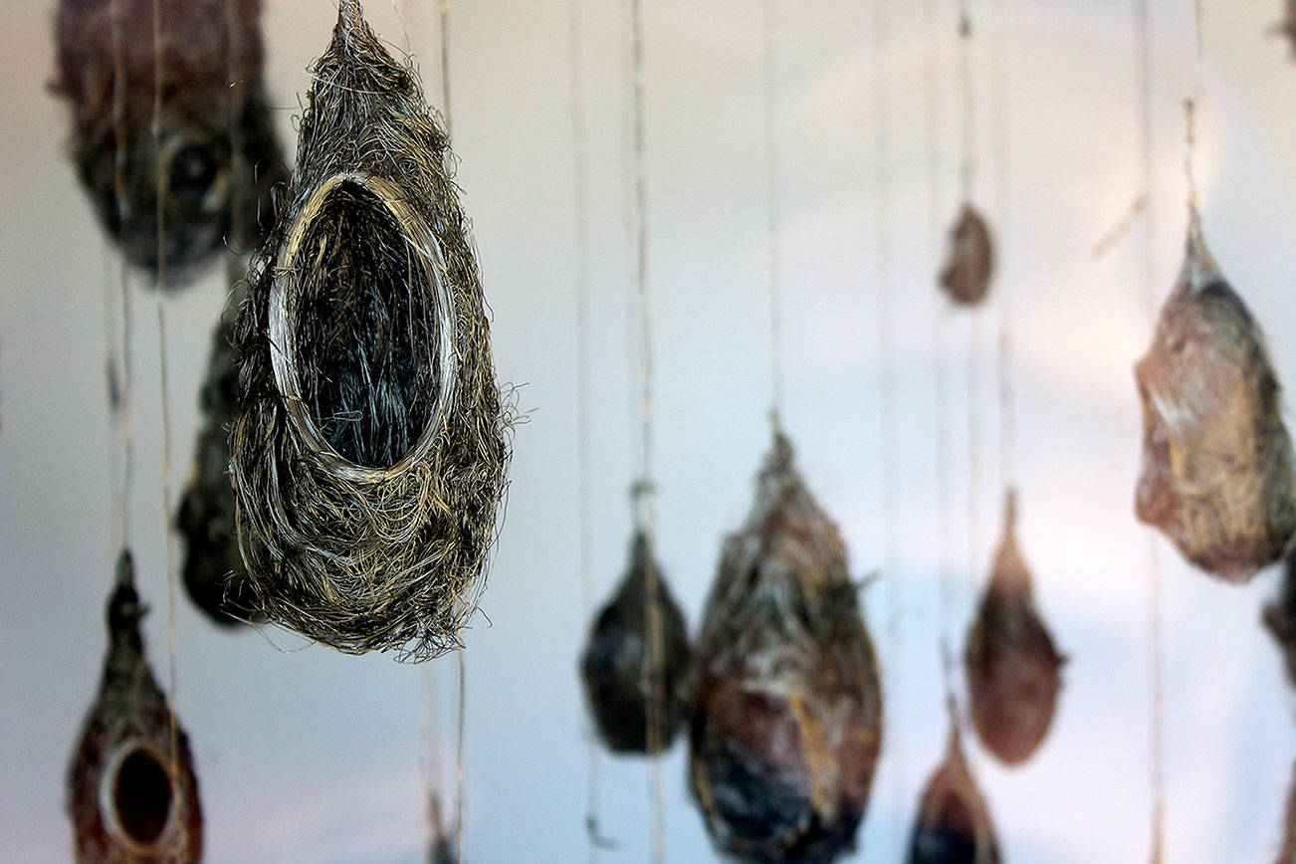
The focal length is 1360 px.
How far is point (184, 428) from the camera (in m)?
0.707
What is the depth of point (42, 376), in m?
0.701
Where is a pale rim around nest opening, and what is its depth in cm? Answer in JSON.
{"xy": [288, 322], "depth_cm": 61.8}
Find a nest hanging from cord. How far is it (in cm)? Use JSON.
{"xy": [214, 494], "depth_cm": 70.5}
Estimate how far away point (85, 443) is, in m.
0.705
